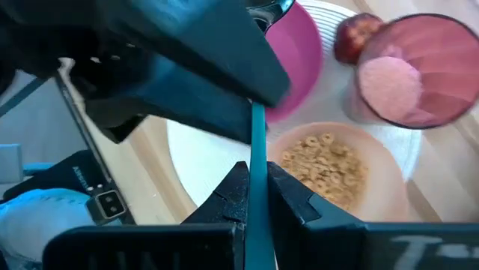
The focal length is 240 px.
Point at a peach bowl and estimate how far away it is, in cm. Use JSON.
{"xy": [337, 169], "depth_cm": 32.5}
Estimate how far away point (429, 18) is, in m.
0.185
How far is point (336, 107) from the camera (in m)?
0.344
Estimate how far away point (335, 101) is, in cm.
34.5
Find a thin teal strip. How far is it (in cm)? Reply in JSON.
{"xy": [258, 160], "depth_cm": 9.6}
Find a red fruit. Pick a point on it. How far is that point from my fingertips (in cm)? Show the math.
Where the fingertips would meet: at (263, 177), depth ≈ 10.9 cm
Red fruit: at (352, 37), depth ≈ 27.5 cm
Forward = object depth − fingertip depth = 27.5 − 10.9 = 16.6 cm
Right of the fingertips ≈ 11.8 cm
Down from the fingertips ≈ -12.9 cm
Straight-line distance = √(forward² + right² + down²) = √(16.6² + 11.8² + (-12.9)²) = 24.1 cm
